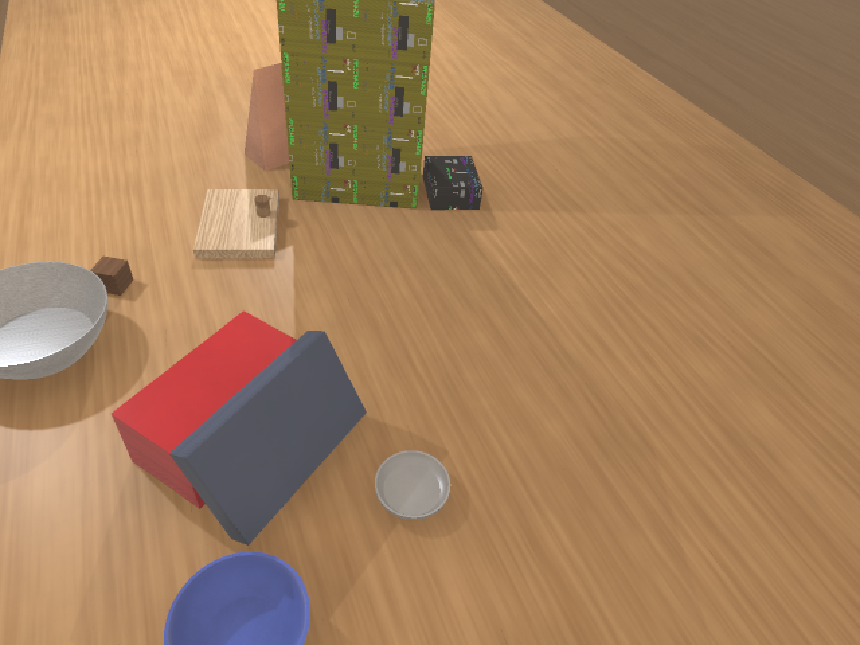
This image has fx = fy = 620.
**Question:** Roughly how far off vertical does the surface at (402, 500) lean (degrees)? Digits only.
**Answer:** 90

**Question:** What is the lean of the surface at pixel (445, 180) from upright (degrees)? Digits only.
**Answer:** 89

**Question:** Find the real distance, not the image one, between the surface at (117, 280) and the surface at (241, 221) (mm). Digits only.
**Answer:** 149

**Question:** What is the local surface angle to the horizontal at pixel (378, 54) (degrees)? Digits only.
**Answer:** 90

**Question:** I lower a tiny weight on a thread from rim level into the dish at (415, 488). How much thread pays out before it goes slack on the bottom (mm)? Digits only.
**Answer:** 9

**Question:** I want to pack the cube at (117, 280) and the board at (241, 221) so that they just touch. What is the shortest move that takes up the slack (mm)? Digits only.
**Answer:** 64

